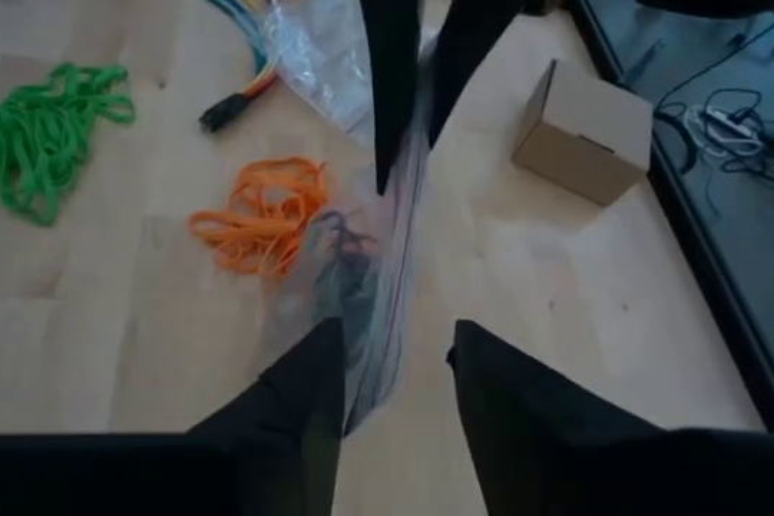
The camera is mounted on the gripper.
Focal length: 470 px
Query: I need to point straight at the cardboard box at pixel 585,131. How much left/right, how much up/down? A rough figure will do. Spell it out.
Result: nineteen centimetres right, then two centimetres up
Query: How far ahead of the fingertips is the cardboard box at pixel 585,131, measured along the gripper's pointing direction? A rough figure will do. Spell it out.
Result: thirty-two centimetres
